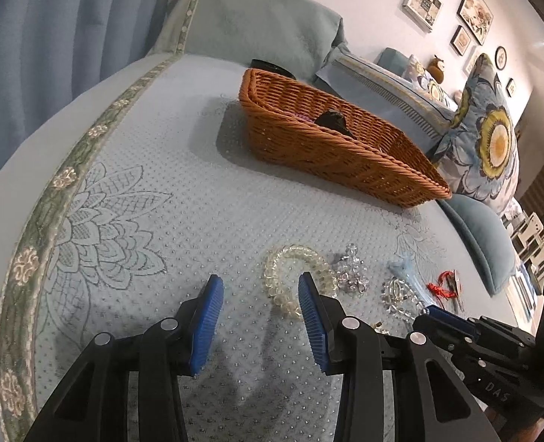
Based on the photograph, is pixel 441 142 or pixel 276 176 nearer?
pixel 276 176

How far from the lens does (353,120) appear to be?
1.099ft

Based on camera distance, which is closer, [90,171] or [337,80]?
[90,171]

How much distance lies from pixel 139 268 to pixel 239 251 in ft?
0.206

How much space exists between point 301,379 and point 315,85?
1.083m

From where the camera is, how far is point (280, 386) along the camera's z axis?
95 millimetres

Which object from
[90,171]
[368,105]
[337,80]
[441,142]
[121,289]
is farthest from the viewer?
[337,80]

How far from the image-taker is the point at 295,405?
0.090 meters

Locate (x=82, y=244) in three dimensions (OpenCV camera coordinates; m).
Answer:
(-0.116, 0.014, 0.105)

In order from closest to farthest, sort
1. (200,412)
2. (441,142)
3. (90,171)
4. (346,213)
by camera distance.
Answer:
(200,412) → (90,171) → (346,213) → (441,142)

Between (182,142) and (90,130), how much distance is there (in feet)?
0.380

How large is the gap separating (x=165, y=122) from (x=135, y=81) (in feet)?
0.726

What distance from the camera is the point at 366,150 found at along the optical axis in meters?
0.185

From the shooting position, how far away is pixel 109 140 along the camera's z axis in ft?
0.583

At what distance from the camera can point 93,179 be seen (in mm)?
141

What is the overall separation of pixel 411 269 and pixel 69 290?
271mm

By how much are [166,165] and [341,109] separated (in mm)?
281

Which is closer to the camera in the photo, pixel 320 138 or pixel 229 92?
pixel 320 138

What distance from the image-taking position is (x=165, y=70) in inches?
16.54

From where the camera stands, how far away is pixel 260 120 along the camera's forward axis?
0.571 ft

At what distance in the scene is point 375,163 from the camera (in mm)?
194

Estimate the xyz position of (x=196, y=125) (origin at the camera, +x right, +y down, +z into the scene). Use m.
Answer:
(-0.085, -0.110, 0.238)

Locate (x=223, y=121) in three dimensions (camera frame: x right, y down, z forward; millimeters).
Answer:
(-60, -125, 265)
